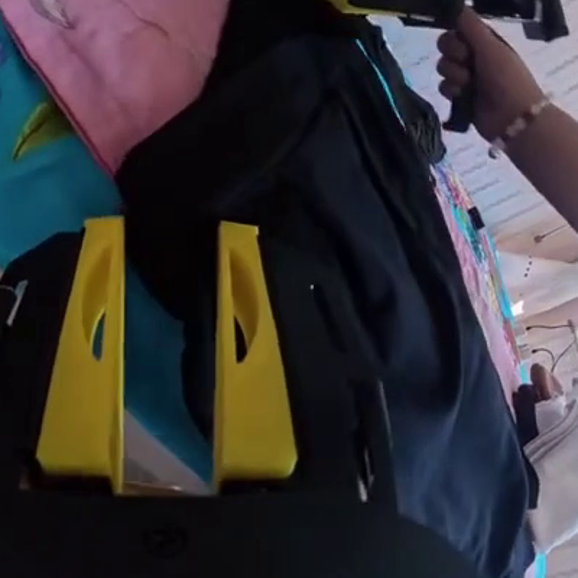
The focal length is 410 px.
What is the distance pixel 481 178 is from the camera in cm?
304.7

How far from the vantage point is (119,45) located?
0.782ft

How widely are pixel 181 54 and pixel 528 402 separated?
70.11 inches

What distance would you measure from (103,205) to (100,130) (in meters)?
0.05

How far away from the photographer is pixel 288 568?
51mm

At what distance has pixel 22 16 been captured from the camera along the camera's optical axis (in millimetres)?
180

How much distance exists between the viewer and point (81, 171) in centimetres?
23.5

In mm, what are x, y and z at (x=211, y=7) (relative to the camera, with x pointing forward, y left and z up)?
(357, 68, 293)

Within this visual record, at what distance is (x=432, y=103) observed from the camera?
265.2 cm

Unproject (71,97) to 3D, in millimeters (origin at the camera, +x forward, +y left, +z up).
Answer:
(213, 135, 120)

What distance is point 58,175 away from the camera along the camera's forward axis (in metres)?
0.23

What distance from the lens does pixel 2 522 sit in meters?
0.04

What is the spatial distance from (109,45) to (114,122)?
0.199ft

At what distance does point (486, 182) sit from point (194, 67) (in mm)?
3291

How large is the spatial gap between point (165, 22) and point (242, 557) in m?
0.36

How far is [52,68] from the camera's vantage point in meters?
0.20

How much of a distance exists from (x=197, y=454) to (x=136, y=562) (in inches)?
12.10

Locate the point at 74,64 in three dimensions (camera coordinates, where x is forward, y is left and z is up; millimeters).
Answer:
(211, 135, 145)
